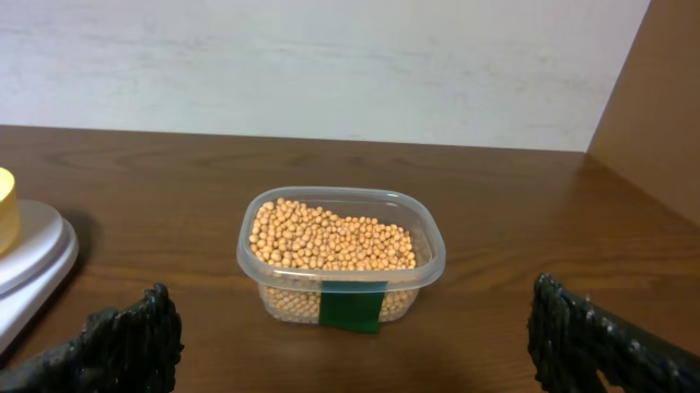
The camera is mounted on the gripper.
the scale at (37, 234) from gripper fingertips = 32.6 cm.
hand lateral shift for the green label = Right: 0.3 cm.
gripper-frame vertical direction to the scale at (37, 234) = Down.
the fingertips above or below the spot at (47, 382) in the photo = Above.
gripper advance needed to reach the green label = 13.5 cm.
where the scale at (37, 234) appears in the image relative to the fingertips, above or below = Above.
